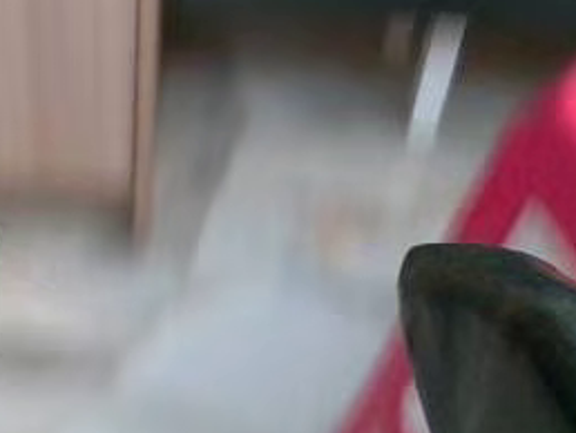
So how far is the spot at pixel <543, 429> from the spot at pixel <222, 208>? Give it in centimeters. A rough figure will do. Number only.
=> 106
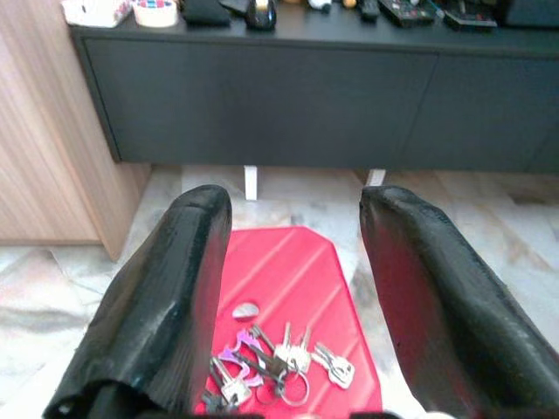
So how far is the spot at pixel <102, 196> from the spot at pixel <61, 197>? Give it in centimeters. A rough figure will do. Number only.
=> 9
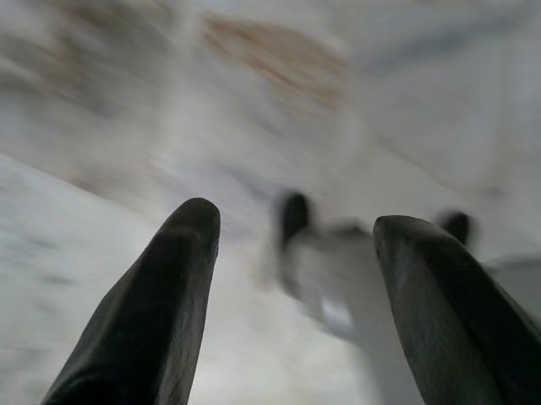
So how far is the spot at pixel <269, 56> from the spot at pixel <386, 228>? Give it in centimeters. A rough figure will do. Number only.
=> 59
